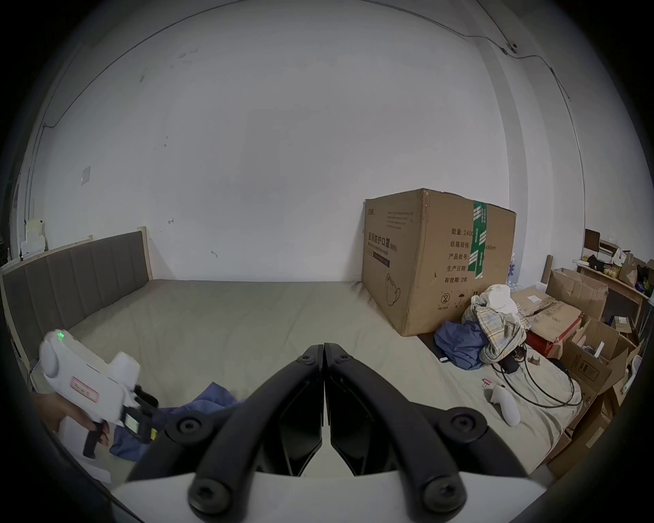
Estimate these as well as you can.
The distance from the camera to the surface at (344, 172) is 1.048 metres.
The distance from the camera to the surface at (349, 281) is 1.188 metres.
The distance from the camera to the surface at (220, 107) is 0.847 metres.
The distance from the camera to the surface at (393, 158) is 1.049 metres.
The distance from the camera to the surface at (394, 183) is 1.090 metres.
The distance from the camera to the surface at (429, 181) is 1.104 metres.
